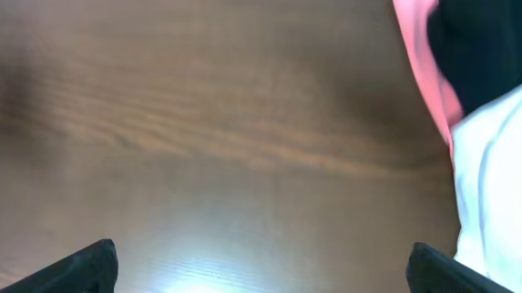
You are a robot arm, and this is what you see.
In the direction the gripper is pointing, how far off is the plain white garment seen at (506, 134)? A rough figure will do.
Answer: 19 cm in the pointing direction.
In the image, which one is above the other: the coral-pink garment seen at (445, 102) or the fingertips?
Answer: In the image, the coral-pink garment seen at (445, 102) is above the fingertips.
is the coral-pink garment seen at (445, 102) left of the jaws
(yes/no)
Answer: no
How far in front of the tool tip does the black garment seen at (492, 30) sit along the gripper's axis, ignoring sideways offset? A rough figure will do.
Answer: 25 cm in the pointing direction.
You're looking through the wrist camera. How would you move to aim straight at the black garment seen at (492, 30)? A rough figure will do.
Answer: You'd go 23 cm right and 7 cm up.
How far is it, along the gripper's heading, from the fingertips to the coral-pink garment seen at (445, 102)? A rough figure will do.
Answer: Looks like 24 cm.
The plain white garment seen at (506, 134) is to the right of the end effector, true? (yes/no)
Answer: yes
